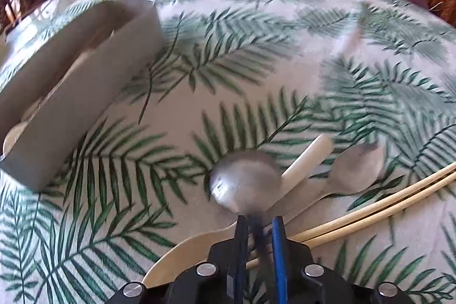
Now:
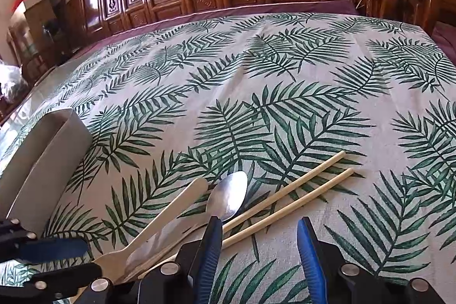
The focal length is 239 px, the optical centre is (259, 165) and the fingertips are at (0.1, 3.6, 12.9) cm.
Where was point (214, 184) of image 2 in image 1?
[344, 148]
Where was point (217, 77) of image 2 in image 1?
[331, 28]
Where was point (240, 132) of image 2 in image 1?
[371, 100]
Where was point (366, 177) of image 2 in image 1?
out of view
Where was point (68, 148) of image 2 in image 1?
[138, 44]
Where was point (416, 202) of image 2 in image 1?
out of view
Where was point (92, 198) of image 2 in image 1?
[166, 119]
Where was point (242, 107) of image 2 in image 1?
[368, 72]
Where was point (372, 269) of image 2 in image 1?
out of view
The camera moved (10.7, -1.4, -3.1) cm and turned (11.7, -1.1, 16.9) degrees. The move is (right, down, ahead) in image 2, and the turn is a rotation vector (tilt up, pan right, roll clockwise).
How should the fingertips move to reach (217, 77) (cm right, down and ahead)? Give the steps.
In image 1: (331, 28)
Lens distortion: too large to triangulate
Estimated depth ≈ 31.2 cm
Right of the camera ≈ -5.8 cm
Down from the camera ≈ -12.2 cm
Offset = (right, down, depth) - fingertips = (-5.8, -12.2, 31.2) - (0.1, 3.6, 12.9) = (-5.9, -15.8, 18.3) cm
If I closed now, would that point be between the fingertips? no
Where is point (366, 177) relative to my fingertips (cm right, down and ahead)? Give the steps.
In image 1: out of view, so can't triangulate
Estimated depth ≈ 18.0 cm
Right of the camera ≈ 8.7 cm
Down from the camera ≈ 1.0 cm
Offset = (right, down, depth) - fingertips = (8.7, 1.0, 18.0) - (0.1, 3.6, 12.9) = (8.6, -2.6, 5.1) cm
If I closed now, would that point be between the fingertips? no
